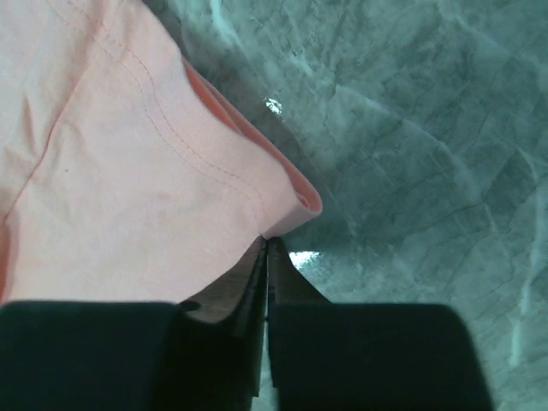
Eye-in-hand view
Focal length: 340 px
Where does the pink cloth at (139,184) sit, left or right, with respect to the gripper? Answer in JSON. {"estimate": "left"}
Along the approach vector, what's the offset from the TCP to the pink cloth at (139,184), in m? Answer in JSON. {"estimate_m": 0.023}
